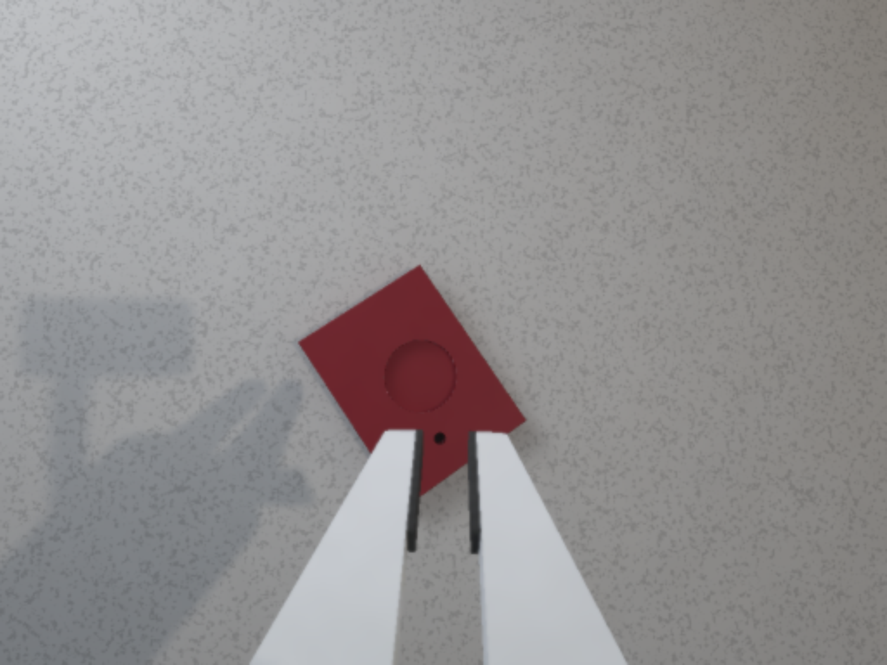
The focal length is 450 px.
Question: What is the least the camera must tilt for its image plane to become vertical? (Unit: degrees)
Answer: 82

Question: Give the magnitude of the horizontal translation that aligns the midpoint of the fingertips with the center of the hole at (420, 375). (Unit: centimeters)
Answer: 2.0

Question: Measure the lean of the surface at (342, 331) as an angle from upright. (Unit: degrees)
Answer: 90

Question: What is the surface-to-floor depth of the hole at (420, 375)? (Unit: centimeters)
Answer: 0.4

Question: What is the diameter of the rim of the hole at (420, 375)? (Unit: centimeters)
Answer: 4.0

